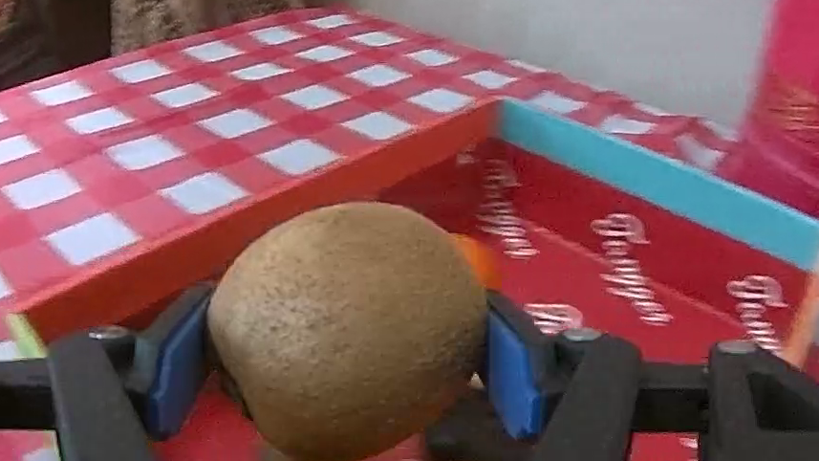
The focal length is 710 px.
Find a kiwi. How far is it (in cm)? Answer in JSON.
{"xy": [351, 319], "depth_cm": 10.7}
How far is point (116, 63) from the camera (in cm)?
50.0
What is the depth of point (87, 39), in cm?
79.1
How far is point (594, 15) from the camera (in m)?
0.537
